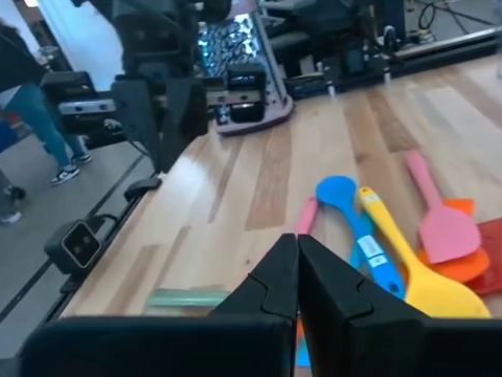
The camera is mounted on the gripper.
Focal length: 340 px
Which direction in the image, down or up, should the handle at column 416, row 163 be moved toward the pink plastic spatula at column 449, row 231?
Down
quick one: does the handle at column 416, row 163 move right or left to get to the blue plastic spoon at column 338, row 187?
Left
Which way, left or right, should the blue plastic spoon at column 338, row 187 be dragged across the image to reach the pink plastic spatula at column 449, row 231?
Right
